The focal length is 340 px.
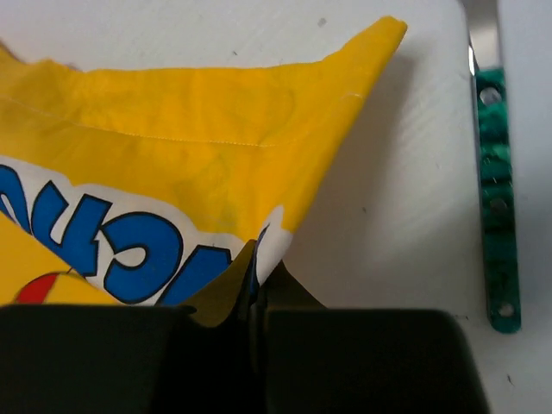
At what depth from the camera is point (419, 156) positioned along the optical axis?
0.161 m

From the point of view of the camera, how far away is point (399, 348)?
31 mm

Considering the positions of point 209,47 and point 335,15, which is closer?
point 335,15

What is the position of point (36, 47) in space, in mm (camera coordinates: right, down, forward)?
(-177, -122, 247)

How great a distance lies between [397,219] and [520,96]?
7.4 cm

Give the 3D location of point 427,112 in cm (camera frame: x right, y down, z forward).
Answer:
(7.1, -4.7, 15.7)

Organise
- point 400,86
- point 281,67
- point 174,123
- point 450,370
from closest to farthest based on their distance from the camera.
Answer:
point 450,370 → point 400,86 → point 281,67 → point 174,123

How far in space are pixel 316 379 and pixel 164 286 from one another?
0.496ft

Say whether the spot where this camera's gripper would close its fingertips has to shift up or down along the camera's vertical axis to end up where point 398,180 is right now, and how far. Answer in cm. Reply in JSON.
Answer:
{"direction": "up", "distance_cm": 3.2}

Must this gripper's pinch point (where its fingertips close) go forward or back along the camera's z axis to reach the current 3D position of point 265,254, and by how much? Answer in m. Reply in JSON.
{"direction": "back", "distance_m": 0.029}

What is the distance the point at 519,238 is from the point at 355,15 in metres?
0.129

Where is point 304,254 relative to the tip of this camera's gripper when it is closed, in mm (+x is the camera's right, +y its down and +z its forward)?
(22, 7, 39)

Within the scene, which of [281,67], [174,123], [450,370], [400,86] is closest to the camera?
[450,370]

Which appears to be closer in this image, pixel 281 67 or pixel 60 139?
pixel 281 67

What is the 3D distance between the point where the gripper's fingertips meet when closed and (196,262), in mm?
41

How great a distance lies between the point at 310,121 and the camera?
165 millimetres

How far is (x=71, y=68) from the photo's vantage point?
23.6cm

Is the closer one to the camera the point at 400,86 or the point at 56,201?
the point at 400,86

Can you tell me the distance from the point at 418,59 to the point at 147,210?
0.510 feet

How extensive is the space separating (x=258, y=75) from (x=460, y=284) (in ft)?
0.490

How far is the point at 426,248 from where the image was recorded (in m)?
0.164

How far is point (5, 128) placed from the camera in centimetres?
21.2

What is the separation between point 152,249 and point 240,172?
0.203ft

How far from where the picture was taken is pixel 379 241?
0.172m

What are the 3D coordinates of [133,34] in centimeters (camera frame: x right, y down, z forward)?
(-9.1, -11.4, 21.4)

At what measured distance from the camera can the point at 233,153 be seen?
191 millimetres

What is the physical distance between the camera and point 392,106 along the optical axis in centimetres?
16.3
